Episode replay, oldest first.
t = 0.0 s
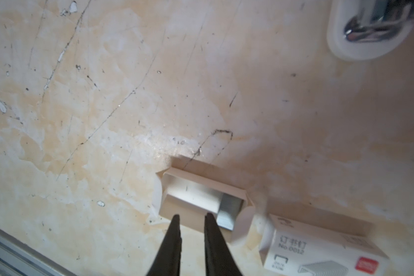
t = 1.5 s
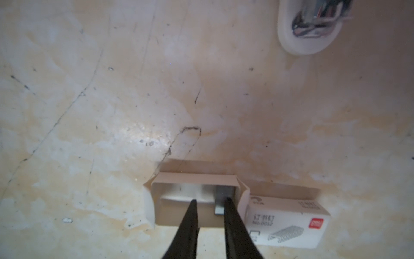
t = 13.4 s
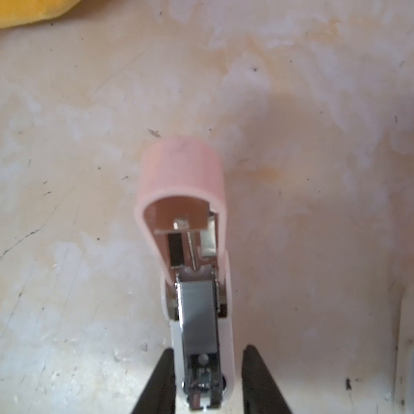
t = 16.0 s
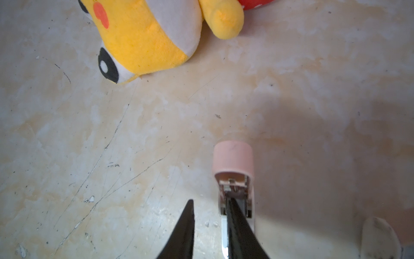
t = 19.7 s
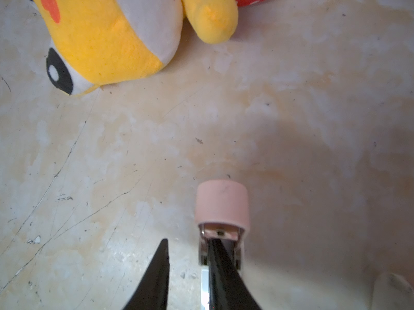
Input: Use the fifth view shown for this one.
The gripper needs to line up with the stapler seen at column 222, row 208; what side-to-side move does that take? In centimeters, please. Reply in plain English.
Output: My estimate is 1.3 cm right.
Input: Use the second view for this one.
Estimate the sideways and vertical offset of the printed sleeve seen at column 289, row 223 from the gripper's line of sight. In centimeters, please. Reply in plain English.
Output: Slide 5.3 cm right and 0.8 cm down.
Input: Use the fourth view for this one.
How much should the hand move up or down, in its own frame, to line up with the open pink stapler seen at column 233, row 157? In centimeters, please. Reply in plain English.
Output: Around 4.3 cm up, I think.
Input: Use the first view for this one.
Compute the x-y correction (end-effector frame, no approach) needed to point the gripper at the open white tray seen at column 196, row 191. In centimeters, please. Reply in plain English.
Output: Move 0.5 cm right and 0.4 cm up.
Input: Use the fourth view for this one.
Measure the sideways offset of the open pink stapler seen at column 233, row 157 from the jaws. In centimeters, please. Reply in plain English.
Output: Maybe 1.2 cm right.
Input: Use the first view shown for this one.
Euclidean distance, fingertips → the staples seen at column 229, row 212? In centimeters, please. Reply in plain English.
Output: About 2.8 cm from the staples seen at column 229, row 212.
